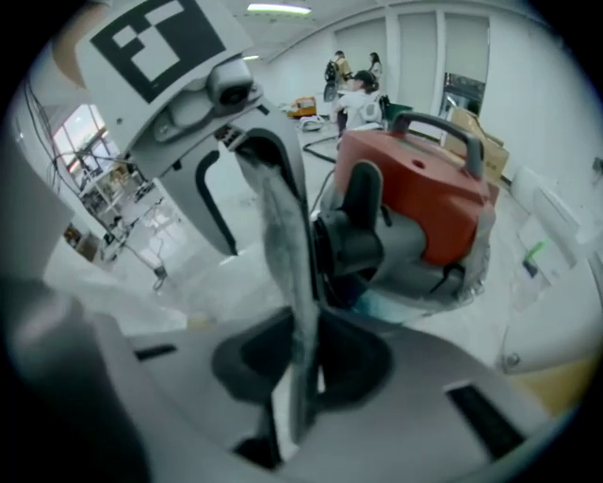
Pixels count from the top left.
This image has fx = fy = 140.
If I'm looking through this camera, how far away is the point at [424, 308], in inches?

Close to 4.5 inches.

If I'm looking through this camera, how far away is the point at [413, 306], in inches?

Close to 4.7 inches.

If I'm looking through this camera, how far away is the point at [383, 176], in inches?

Close to 3.8 inches.

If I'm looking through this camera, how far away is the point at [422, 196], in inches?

Close to 3.2 inches.

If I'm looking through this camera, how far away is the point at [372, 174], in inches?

Close to 3.0 inches.

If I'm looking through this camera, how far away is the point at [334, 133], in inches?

Close to 74.6 inches.

